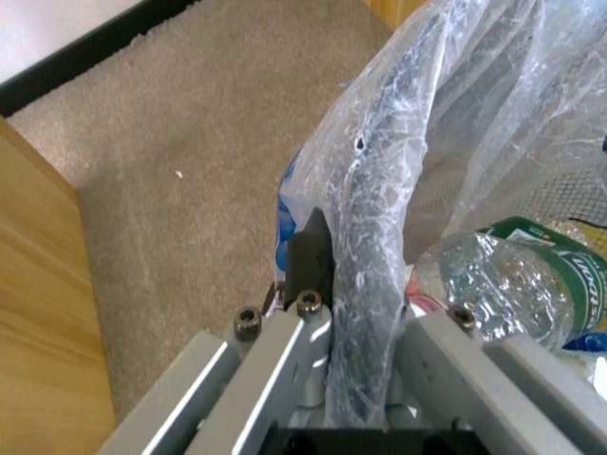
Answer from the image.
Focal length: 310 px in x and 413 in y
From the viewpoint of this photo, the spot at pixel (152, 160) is 56.1 centimeters away.
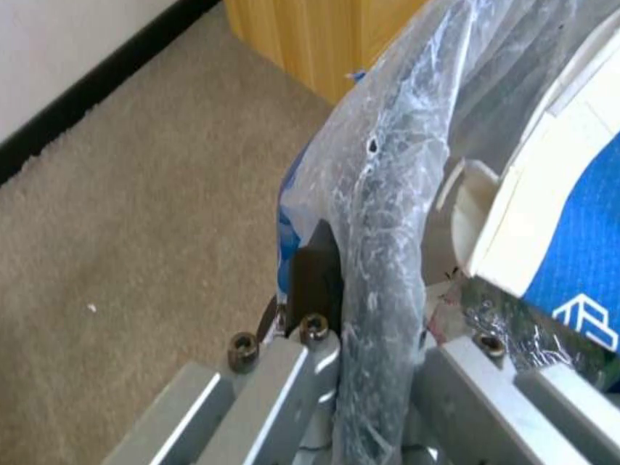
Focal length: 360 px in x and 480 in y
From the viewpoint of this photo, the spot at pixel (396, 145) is 9.5 centimeters away.
